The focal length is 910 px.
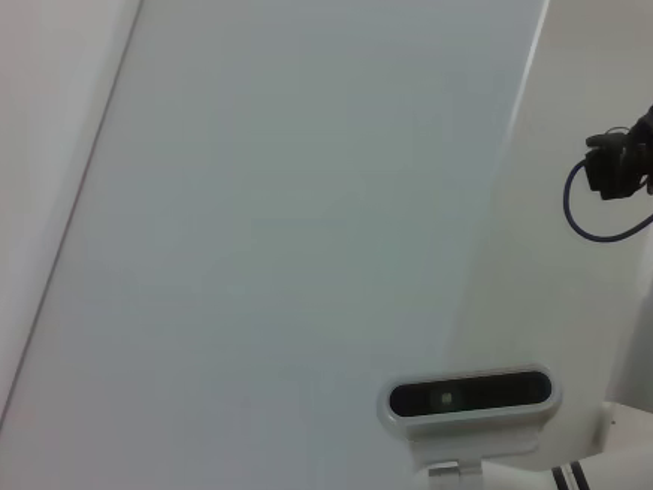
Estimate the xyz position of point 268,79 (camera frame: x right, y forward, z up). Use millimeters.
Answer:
(-54, 853, 154)

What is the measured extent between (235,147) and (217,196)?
1.92 inches

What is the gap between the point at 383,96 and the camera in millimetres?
845

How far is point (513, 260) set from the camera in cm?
191.0

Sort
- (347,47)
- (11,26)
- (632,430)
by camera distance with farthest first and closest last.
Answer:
(632,430) > (347,47) > (11,26)

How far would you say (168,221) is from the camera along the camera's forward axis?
847mm

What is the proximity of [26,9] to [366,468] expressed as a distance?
0.47 metres

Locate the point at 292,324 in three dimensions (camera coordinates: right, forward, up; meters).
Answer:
(-0.031, 0.830, -0.073)

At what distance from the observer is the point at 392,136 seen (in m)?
0.84

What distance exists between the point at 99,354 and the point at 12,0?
1.081 feet

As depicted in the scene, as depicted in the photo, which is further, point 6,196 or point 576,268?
point 576,268

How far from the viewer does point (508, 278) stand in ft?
6.26

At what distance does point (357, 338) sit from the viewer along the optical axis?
2.697ft

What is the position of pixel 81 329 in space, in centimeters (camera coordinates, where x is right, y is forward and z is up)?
(-22.7, 84.9, -7.9)

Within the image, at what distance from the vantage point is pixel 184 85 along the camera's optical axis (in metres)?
0.86

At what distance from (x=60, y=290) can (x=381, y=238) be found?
0.30 m

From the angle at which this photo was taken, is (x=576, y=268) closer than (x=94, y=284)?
No

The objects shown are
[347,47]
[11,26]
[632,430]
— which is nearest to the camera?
[11,26]

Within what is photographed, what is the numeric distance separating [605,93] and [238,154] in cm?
133.3

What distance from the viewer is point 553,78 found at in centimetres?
196.6

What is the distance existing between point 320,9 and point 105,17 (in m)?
0.20

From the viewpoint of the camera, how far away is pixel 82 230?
2.800 feet
